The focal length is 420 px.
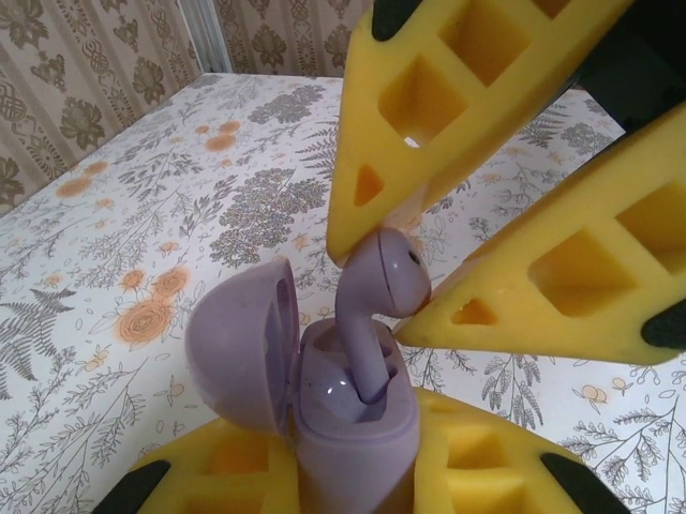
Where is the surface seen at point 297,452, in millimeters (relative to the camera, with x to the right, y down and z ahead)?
(-7, 29, 62)

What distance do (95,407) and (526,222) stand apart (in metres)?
0.320

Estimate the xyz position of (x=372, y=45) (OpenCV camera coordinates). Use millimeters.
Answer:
(4, -31, 61)

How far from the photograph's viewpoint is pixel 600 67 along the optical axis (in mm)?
97

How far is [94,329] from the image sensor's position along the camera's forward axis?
1.105 feet

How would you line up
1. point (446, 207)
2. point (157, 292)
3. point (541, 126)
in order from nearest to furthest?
1. point (157, 292)
2. point (446, 207)
3. point (541, 126)

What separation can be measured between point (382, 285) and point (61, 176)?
1.948 feet

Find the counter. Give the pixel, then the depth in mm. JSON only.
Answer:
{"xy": [162, 236], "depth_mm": 414}

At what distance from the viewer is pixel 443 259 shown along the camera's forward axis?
350mm

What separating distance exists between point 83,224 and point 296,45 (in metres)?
0.464

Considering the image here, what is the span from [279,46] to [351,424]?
2.541 feet

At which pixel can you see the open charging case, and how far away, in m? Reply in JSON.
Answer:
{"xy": [348, 412], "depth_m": 0.069}

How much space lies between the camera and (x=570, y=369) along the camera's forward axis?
26.9 centimetres

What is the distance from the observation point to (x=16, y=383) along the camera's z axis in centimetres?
30.6

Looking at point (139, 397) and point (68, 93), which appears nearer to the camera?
point (139, 397)

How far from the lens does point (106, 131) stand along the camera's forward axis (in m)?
0.614

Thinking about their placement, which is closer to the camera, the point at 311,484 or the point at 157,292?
the point at 311,484

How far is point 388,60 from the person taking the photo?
6.1 centimetres

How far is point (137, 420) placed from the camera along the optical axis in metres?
0.276
